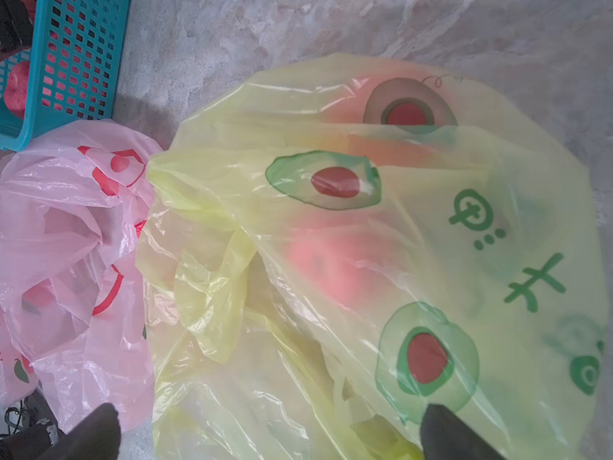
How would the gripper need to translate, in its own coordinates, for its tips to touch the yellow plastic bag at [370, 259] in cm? right: 4 centimeters, up: 2 centimeters, forward: 5 centimeters
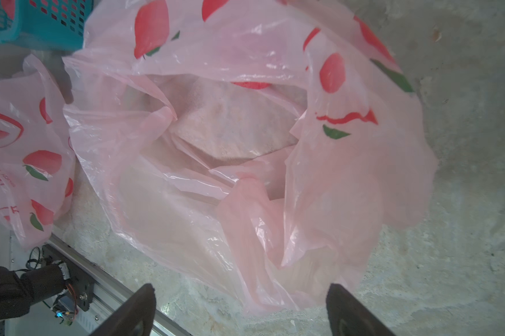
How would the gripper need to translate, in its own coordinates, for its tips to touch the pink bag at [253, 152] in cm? right: 1 centimeter, up: 1 centimeter, forward: 17 centimeters
